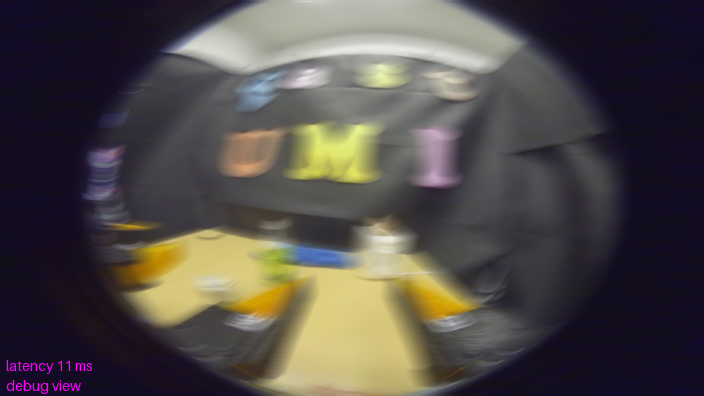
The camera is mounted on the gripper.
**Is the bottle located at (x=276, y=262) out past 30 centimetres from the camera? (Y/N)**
Y

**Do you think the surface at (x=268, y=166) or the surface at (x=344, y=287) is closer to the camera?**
the surface at (x=344, y=287)

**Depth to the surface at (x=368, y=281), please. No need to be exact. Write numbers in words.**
fifty-two centimetres

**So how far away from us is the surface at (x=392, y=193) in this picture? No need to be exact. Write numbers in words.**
seventy-five centimetres

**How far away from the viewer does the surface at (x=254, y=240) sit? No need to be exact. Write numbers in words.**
seventy-seven centimetres

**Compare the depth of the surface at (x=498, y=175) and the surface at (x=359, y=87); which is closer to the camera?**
the surface at (x=498, y=175)

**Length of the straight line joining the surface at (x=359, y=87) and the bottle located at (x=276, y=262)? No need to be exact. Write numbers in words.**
one hundred one centimetres

